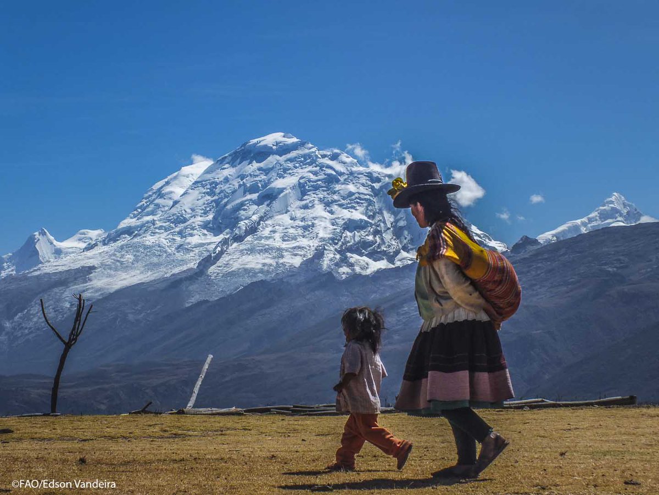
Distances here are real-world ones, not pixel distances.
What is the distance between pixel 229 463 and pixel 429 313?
3657 mm

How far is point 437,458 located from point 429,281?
3.13 meters

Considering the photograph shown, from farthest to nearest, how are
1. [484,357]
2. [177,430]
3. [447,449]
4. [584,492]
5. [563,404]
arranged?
[563,404] → [177,430] → [447,449] → [484,357] → [584,492]

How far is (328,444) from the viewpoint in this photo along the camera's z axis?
15.0 meters

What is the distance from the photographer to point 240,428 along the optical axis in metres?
19.4

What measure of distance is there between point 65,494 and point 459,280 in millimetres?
5220

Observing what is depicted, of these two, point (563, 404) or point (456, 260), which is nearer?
point (456, 260)

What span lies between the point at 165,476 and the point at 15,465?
244cm

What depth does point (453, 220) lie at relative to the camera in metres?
11.1

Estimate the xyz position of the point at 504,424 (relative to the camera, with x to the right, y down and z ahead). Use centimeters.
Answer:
(384, 388, 1798)

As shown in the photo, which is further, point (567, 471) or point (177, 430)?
point (177, 430)

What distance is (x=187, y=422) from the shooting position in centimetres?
2095

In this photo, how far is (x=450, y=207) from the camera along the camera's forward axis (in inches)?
441

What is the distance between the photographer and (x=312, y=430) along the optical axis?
18.2 meters

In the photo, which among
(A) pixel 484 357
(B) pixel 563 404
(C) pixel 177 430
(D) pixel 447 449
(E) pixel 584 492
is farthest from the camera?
(B) pixel 563 404

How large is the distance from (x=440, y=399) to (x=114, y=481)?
4061 mm

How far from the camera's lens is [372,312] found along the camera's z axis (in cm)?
1166

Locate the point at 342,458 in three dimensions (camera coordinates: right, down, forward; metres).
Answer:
(0.19, 2.91, 11.35)

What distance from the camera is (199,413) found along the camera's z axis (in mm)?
25141

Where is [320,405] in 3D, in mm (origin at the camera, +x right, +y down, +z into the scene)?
(-273, 5073, 26375)

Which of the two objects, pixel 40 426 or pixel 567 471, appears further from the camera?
pixel 40 426

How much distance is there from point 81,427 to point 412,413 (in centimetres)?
1154

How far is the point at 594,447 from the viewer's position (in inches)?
498
